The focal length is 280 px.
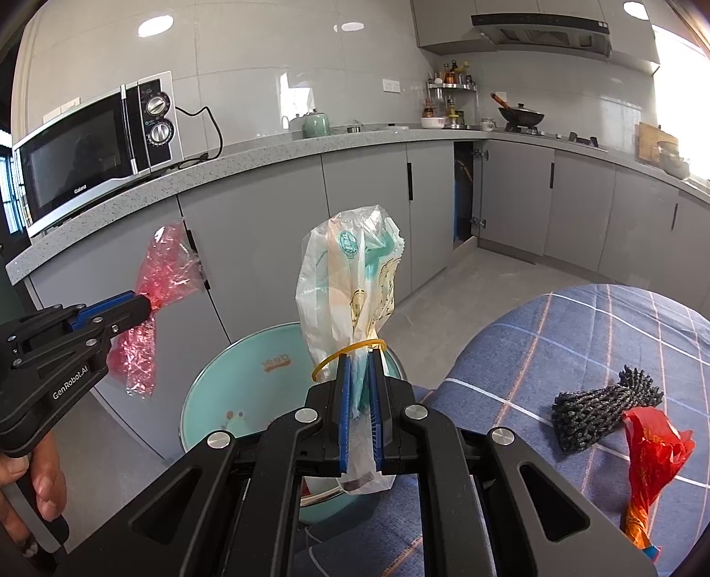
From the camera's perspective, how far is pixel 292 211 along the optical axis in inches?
27.63

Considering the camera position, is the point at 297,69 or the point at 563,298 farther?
the point at 297,69

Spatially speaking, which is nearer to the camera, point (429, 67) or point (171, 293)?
point (171, 293)

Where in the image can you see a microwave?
(93, 149)

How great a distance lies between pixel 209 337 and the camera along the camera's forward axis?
640mm

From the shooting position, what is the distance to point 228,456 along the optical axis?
0.060 meters

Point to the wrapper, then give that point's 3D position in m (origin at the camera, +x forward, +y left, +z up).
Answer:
(168, 267), at (0.169, 0.133, 0.015)

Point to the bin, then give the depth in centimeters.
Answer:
(248, 382), 32.3 centimeters

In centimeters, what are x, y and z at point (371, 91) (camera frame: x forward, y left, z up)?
(139.6, -10.2, 118.1)

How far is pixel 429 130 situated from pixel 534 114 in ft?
3.120

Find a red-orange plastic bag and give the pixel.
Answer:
(651, 461)

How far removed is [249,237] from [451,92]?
2117 millimetres

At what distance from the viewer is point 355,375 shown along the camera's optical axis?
11.7 cm

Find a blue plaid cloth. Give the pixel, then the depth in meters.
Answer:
[564,338], 0.227 meters

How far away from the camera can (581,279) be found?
51.43 inches

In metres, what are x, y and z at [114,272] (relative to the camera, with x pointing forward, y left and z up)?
(0.422, 0.492, 0.033)

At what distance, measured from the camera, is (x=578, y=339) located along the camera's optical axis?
22.2 centimetres

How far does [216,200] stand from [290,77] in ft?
3.160

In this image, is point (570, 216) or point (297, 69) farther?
point (570, 216)

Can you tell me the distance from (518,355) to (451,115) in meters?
2.139

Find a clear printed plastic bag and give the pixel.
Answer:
[353,282]

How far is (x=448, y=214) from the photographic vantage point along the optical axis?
1303 mm

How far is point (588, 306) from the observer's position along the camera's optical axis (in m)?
0.259
